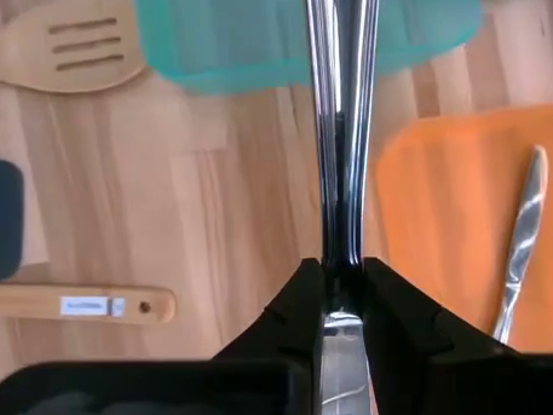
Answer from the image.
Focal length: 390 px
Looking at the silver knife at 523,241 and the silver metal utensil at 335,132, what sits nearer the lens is the silver metal utensil.
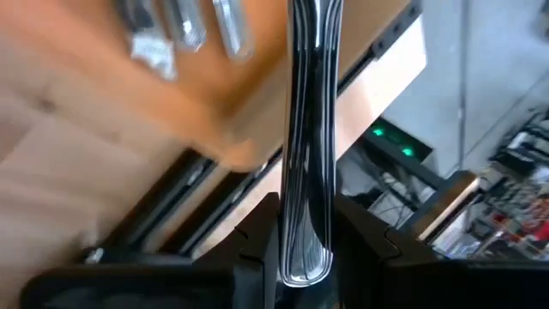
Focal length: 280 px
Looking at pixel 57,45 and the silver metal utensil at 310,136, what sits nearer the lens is the silver metal utensil at 310,136.
